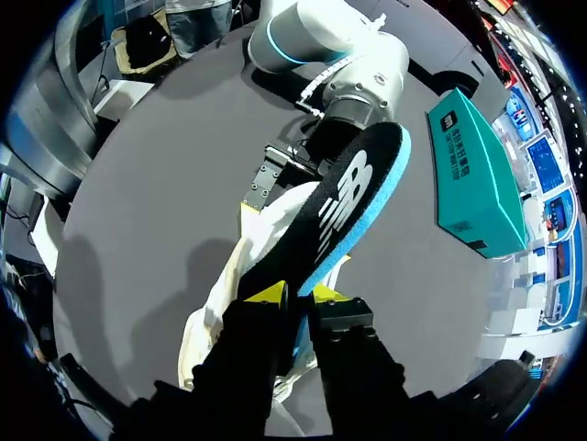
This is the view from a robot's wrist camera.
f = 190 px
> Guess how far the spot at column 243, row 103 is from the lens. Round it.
Its depth is about 27 cm.
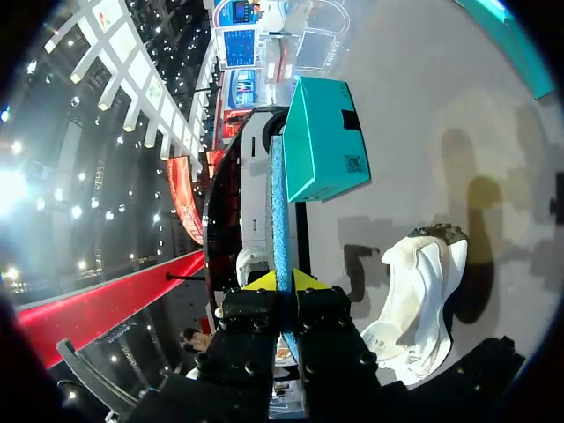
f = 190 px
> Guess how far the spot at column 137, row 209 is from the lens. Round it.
Its depth is about 458 cm.
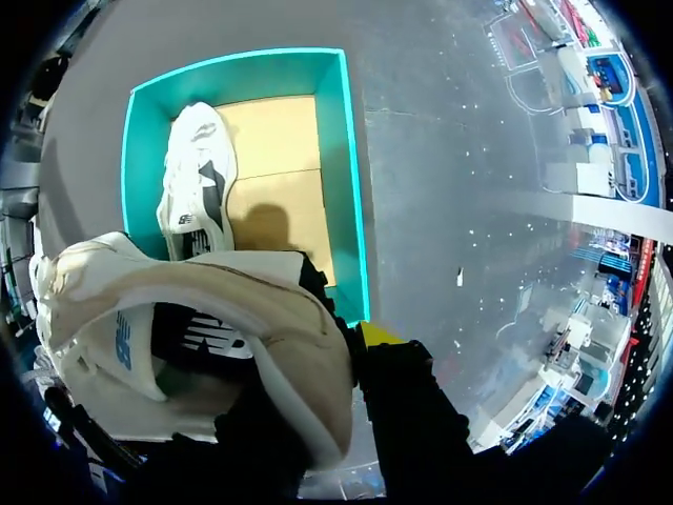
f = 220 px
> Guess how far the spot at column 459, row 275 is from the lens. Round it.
Its depth is about 50 cm.
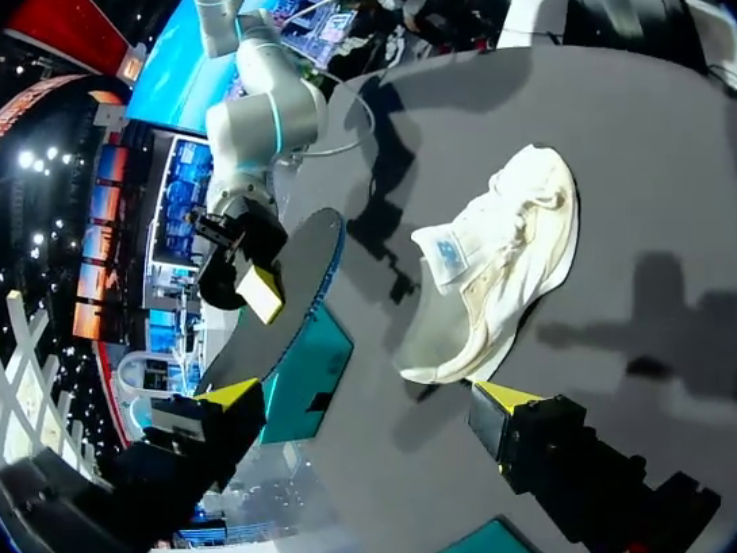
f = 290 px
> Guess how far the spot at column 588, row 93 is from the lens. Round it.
Its depth is about 22 cm.
